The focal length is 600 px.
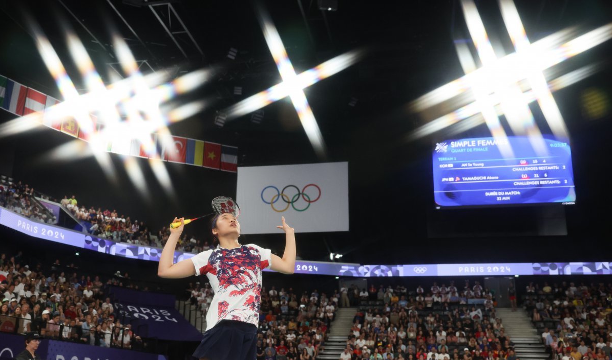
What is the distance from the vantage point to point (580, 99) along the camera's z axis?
91.0 ft

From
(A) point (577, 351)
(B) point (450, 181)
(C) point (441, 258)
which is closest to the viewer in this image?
(A) point (577, 351)

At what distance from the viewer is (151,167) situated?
107 ft

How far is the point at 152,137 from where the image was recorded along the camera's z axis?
2974cm

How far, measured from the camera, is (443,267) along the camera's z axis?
95.5ft

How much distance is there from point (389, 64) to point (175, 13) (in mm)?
8967

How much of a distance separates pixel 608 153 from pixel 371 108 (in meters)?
11.8

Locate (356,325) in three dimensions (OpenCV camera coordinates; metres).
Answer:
(2.14, 6.16, 25.31)

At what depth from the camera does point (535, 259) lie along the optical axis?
99.2 ft

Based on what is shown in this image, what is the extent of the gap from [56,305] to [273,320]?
10.2 meters

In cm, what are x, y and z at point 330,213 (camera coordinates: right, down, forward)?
(120, 161, 2912)

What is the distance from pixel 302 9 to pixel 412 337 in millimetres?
13297

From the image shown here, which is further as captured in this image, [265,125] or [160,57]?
[265,125]

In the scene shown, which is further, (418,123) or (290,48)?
(418,123)

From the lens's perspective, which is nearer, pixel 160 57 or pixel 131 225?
pixel 160 57

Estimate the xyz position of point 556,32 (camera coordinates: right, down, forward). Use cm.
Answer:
(890, -525, 2126)

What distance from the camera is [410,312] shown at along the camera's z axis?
25.6 m

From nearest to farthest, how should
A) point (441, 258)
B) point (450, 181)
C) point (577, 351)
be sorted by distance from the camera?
point (577, 351)
point (450, 181)
point (441, 258)

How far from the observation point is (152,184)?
108 ft

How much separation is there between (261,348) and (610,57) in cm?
1795

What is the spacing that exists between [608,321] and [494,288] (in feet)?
23.1

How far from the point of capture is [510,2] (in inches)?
760

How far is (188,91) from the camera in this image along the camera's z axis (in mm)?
27801
